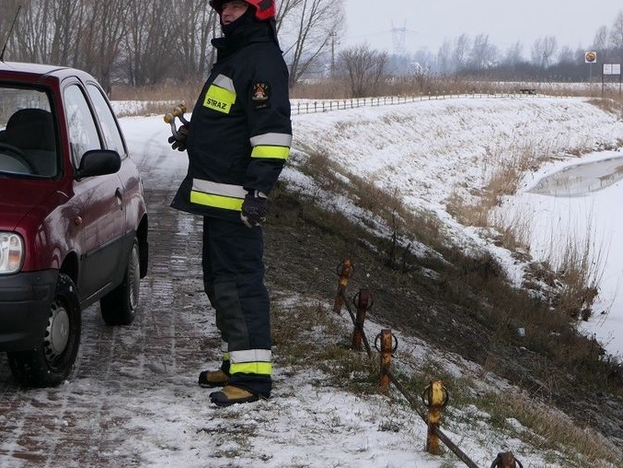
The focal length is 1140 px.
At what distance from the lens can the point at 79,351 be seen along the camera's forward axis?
717 cm

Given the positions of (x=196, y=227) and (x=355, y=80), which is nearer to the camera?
(x=196, y=227)

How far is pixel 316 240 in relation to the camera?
49.0 ft

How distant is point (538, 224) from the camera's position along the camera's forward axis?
2666 cm

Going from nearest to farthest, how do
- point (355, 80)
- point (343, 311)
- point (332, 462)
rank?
point (332, 462)
point (343, 311)
point (355, 80)

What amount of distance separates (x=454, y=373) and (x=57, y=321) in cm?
392

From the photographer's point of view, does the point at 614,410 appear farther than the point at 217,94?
Yes

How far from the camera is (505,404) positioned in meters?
7.40

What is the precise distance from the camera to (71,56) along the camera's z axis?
5513 cm

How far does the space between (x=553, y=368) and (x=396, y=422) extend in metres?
7.00

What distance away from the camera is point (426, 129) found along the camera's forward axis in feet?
156

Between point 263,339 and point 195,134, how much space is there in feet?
3.76

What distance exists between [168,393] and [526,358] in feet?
23.6

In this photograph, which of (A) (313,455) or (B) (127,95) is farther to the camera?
(B) (127,95)

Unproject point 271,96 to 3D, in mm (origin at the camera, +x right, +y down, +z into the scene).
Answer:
(-199, -690, 5726)

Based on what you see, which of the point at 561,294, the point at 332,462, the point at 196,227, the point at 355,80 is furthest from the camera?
the point at 355,80

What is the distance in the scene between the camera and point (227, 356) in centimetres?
635

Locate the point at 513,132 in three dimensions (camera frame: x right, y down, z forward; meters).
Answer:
(9.66, -4.89, 55.68)

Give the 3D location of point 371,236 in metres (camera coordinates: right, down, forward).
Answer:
(0.90, 0.03, 17.37)

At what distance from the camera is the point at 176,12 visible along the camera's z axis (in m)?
65.3

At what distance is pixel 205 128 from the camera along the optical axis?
5.95 meters

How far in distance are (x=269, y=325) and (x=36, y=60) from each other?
5164 centimetres

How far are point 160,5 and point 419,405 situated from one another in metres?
60.7
